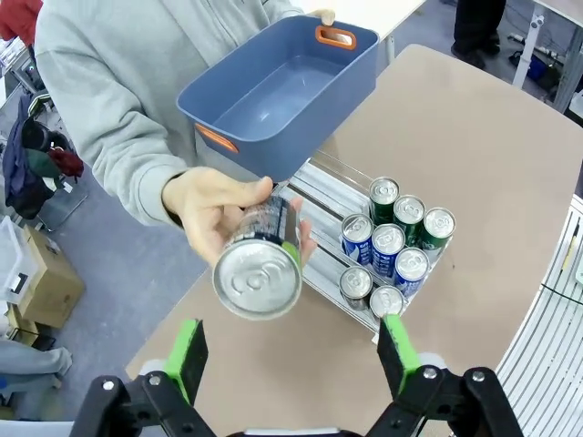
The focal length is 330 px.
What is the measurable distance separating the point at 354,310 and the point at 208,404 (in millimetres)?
350

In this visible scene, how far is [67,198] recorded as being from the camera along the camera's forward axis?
2.214m

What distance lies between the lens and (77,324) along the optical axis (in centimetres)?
171.1

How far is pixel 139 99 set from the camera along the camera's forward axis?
0.481 m

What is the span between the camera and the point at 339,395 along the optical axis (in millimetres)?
533

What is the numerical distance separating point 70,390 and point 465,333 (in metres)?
2.173

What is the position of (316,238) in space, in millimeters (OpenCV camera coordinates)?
(46, 35, 663)

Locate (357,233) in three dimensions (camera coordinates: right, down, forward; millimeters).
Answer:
(100, 20, 506)

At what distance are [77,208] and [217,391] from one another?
7.260ft

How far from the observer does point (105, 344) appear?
1.615 m

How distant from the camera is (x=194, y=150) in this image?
2.059 ft

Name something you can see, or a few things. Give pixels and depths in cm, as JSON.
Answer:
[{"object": "Pepsi can", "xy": [260, 264], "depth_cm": 23.4}]

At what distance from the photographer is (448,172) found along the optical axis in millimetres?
661

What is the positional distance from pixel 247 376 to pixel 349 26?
654 millimetres

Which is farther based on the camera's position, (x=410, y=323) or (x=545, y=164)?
(x=545, y=164)

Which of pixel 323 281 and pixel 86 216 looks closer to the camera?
pixel 323 281

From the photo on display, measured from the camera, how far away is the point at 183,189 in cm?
34.5

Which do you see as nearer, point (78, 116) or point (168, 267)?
point (78, 116)
